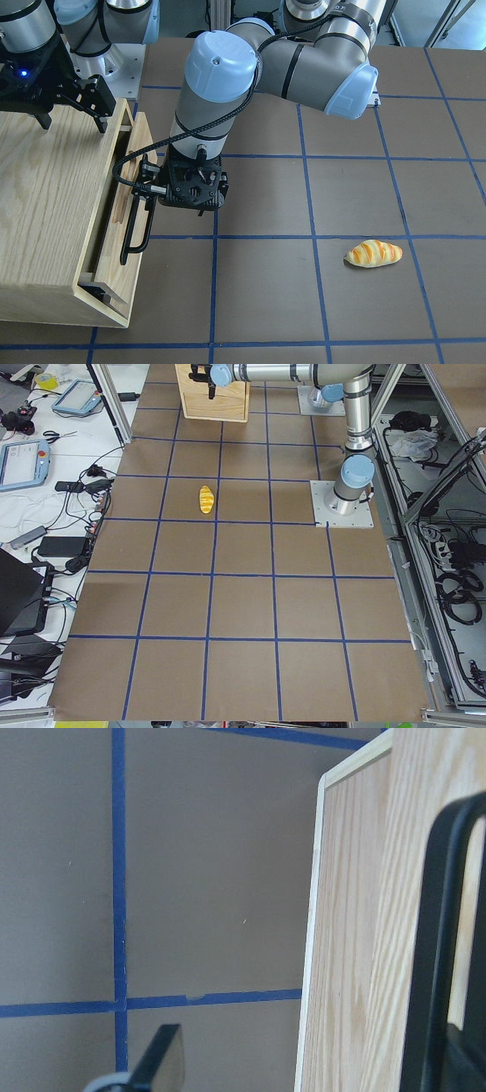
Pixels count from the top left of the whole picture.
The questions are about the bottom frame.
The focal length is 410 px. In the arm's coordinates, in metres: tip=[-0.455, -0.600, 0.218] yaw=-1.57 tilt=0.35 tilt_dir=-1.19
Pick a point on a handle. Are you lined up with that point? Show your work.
Handle: pixel (426, 946)
Spot straight below the gripper: (216, 961)
Gap right in the picture ≈ 0.029 m
Gap up in the picture ≈ 0.037 m
Picture right, in the arm's axes = (cos(yaw), sin(yaw)) = (cos(-1.57), sin(-1.57)) = (0.001, -1.000)
Picture up, in the arm's axes = (-sin(yaw), cos(yaw)) = (1.000, 0.001)
Move = gap right * picture right + gap up * picture up = 0.029 * (0.001, -1.000) + 0.037 * (1.000, 0.001) = (0.037, -0.029) m
Target = tip + move = (-0.455, -0.600) + (0.037, -0.029) = (-0.418, -0.629) m
Distance to move = sqrt(0.037^2 + (-0.029)^2) = 0.047 m
Lined up (within 0.02 m)? 0.047 >= 0.02, so no
